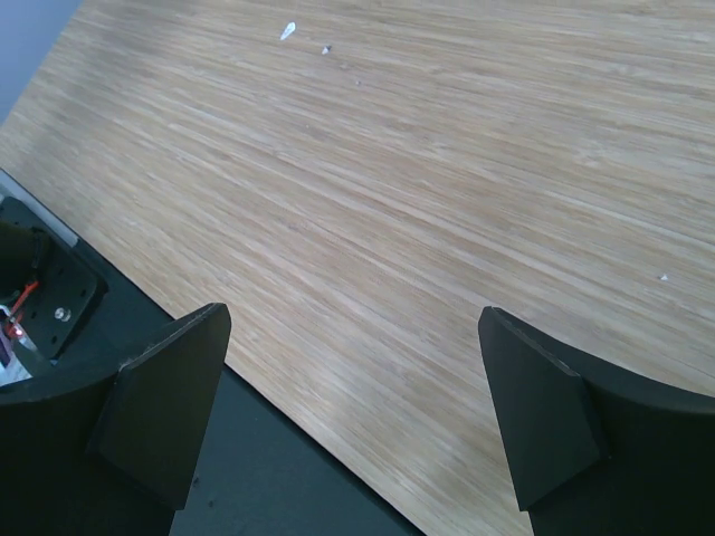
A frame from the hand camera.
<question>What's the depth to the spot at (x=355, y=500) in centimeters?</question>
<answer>20.5 centimetres.</answer>
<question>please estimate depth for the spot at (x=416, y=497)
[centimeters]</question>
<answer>19.5 centimetres.</answer>
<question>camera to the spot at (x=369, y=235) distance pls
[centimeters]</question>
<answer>24.6 centimetres.</answer>
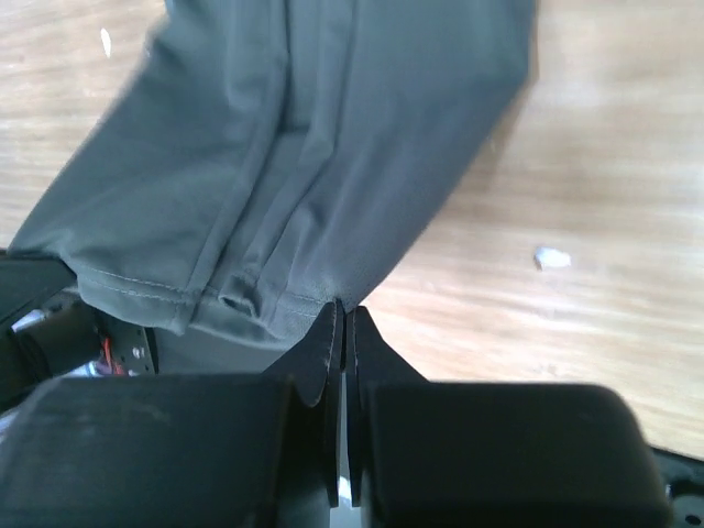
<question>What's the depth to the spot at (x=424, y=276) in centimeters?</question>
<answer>25.1 centimetres.</answer>
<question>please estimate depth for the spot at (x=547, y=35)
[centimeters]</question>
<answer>18.2 centimetres.</answer>
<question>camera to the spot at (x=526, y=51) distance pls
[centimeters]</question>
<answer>18.5 centimetres.</answer>
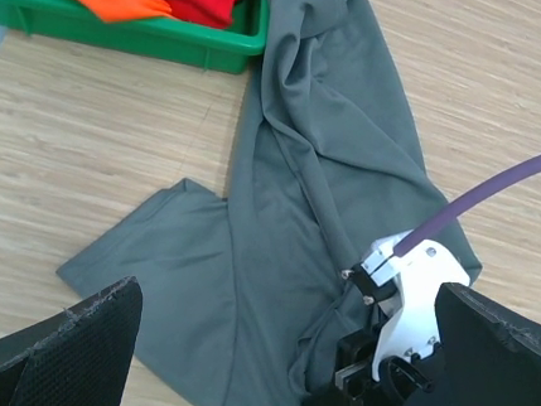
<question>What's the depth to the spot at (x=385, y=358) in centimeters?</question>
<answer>25.9 centimetres.</answer>
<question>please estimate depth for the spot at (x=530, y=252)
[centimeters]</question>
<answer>47.6 centimetres.</answer>
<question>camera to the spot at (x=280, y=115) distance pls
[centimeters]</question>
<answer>44.2 centimetres.</answer>
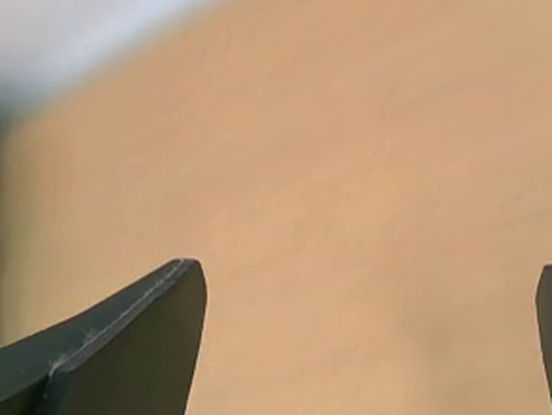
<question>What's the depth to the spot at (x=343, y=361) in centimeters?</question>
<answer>48.2 centimetres.</answer>
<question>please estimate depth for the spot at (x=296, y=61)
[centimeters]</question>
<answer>57.9 centimetres.</answer>
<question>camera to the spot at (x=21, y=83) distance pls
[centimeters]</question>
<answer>78.1 centimetres.</answer>
